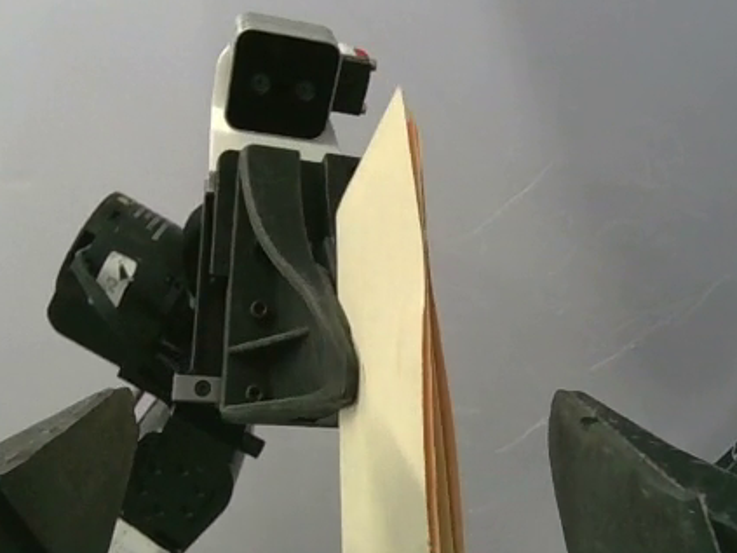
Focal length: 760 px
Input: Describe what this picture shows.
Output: A black robotic gripper on another arm is next to a thin stack of cream and orange-brown sheets, seen between two dark gripper fingers against a plain grey surface.
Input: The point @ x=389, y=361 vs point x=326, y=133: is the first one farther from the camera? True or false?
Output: false
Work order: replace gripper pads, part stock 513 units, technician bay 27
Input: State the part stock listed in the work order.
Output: 513 units
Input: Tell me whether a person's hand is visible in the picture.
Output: No, there is no person's hand in view.
